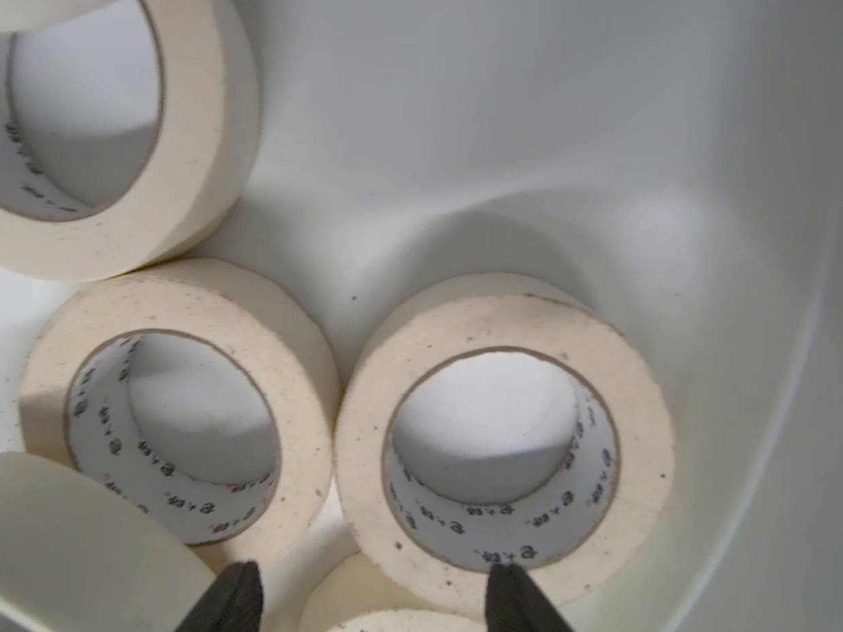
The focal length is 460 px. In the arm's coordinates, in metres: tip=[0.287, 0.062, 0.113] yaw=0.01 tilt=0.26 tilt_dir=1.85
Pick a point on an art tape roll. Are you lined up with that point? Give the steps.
Art tape roll: at (572, 529)
Spot straight below the gripper: (398, 434)
Gap right in the picture ≈ 0.066 m
Gap up in the picture ≈ -0.037 m
Picture right, in the arm's axes = (cos(yaw), sin(yaw)) = (cos(0.01), sin(0.01)) = (1.000, 0.010)
Picture up, in the arm's axes = (-sin(yaw), cos(yaw)) = (-0.010, 1.000)
Move = gap right × picture right + gap up × picture up = 0.066 × (1.000, 0.010) + (-0.037) × (-0.010, 1.000) = (0.066, -0.036) m
Target = tip + move = (0.287, 0.062) + (0.066, -0.036) = (0.353, 0.026) m
Distance to move = √(0.066² + (-0.036)²) = 0.075 m
Lined up (within 0.02 m)? 0.075 ≥ 0.02, so no
